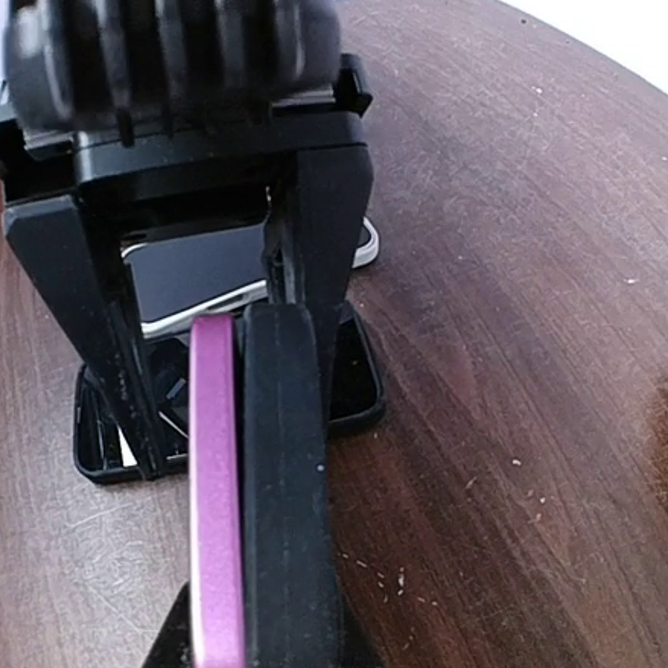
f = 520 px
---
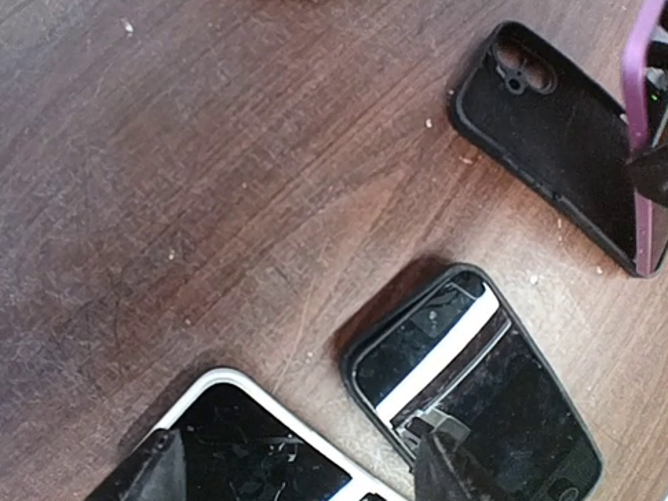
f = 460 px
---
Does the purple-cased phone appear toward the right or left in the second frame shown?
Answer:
right
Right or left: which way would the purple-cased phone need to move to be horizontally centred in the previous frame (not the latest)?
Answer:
right
